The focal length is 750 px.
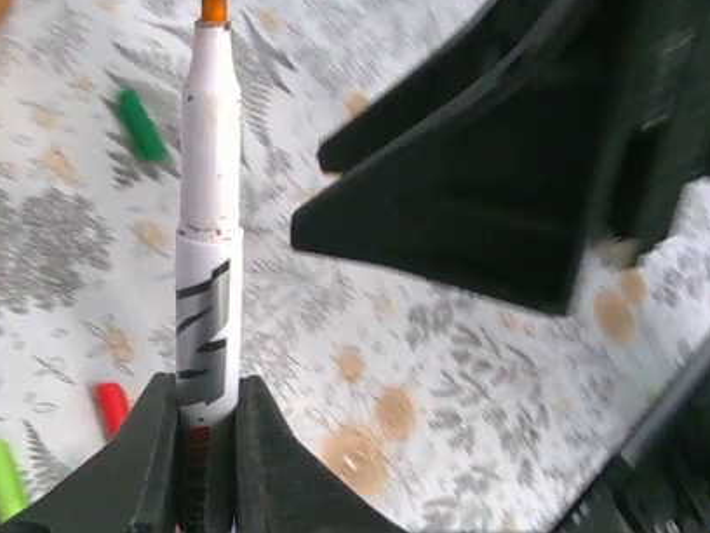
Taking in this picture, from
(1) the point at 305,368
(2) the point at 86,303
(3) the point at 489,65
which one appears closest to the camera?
(3) the point at 489,65

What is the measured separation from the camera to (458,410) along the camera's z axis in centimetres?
46.1

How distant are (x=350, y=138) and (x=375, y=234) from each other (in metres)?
0.070

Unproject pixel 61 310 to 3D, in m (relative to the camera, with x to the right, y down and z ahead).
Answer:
(-0.138, 0.021, 0.336)

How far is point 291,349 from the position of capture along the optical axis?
406 millimetres

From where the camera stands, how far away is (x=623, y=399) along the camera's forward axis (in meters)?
0.553

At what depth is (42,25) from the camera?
1.249ft

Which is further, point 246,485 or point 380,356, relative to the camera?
point 380,356

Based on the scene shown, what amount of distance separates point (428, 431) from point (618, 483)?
15.4 cm

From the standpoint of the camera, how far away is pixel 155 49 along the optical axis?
42.0cm

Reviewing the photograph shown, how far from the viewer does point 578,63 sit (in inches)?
7.45

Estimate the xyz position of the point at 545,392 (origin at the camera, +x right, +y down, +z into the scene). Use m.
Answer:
(0.120, 0.082, 0.510)

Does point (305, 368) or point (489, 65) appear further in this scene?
point (305, 368)

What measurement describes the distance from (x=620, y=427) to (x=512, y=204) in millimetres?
377

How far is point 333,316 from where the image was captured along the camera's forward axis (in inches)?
16.90

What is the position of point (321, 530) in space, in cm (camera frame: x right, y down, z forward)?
(-0.4, 2.7, 7.5)

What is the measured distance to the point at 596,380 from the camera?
1.781 feet

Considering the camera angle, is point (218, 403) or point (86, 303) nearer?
point (218, 403)

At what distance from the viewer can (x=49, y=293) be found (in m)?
0.335

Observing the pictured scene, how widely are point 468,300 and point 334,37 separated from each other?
0.637ft

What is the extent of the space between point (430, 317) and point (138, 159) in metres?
0.201

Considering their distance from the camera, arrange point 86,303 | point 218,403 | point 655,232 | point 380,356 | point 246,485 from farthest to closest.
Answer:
point 380,356 → point 86,303 → point 655,232 → point 218,403 → point 246,485

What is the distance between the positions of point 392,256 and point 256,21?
0.297 meters
